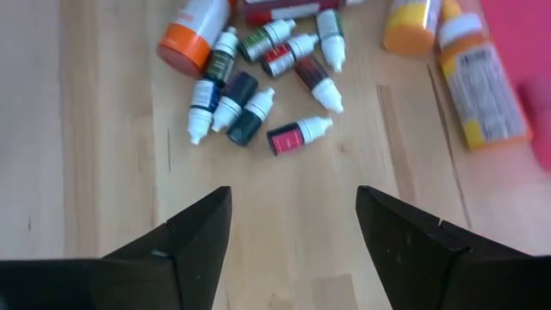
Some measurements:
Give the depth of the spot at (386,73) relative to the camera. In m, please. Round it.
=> about 0.22 metres
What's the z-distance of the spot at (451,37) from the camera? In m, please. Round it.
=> about 0.20 metres
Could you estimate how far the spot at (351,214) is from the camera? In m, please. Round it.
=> about 0.20 metres
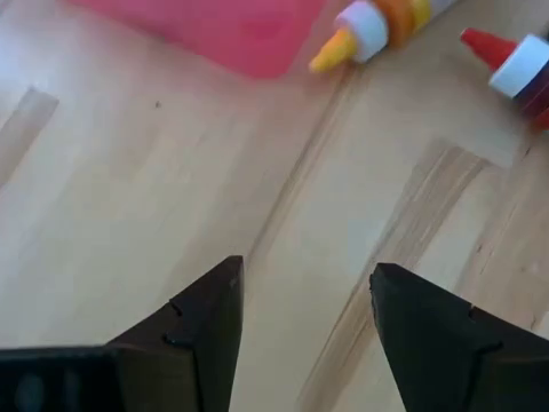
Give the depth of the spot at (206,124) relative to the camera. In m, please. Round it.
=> about 0.21 metres
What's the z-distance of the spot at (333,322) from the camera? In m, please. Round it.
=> about 0.18 metres
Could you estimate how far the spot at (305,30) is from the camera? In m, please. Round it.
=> about 0.21 metres
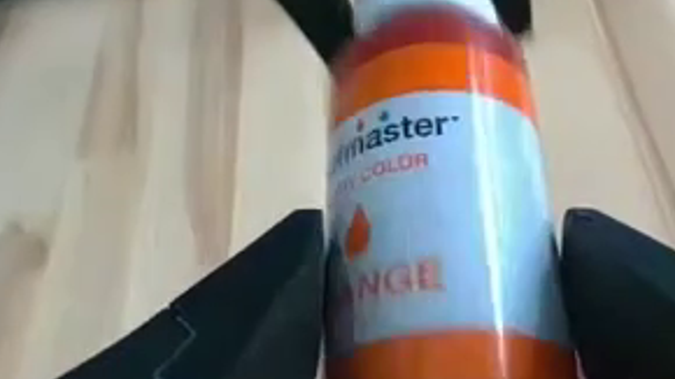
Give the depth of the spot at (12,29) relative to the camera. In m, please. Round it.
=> about 0.48 metres
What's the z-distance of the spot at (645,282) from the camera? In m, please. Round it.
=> about 0.08 metres
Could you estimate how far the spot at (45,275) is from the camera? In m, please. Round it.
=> about 0.36 metres
